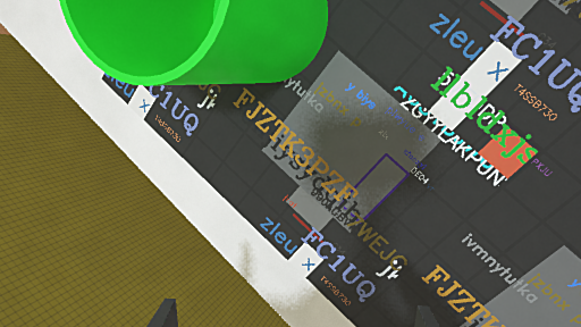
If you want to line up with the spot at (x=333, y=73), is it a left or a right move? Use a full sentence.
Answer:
To bring the tool in line with the spot at (x=333, y=73), nudge it right.
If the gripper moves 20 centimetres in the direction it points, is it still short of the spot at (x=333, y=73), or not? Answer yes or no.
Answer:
no
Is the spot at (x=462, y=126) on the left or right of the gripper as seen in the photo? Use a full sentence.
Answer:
The side of the gripper that the spot at (x=462, y=126) is on is the right.
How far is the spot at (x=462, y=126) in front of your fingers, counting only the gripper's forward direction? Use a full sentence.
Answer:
The approach depth from the fingertips to the spot at (x=462, y=126) is about 78 millimetres.
